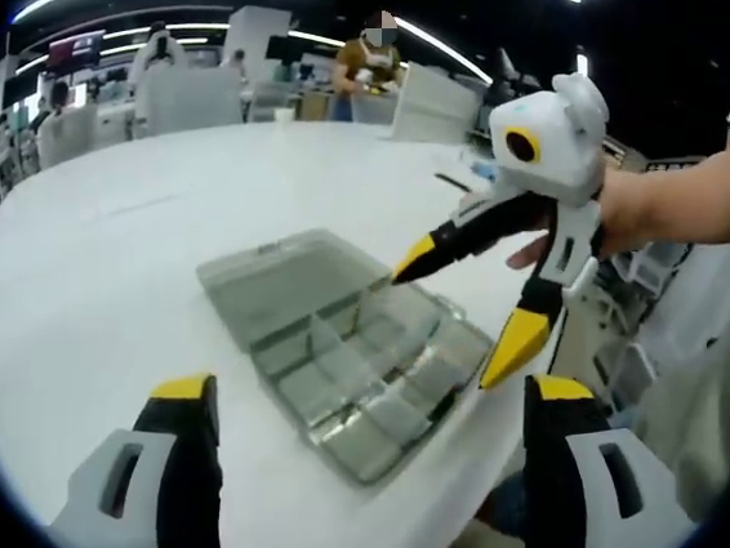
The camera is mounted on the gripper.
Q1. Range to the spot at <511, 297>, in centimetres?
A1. 35.3 centimetres

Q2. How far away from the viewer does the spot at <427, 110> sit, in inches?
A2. 45.0 inches

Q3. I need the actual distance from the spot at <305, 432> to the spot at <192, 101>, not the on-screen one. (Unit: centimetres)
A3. 129.5 centimetres

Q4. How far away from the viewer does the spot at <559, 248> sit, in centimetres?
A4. 13.6 centimetres

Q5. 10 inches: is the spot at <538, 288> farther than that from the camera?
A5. No

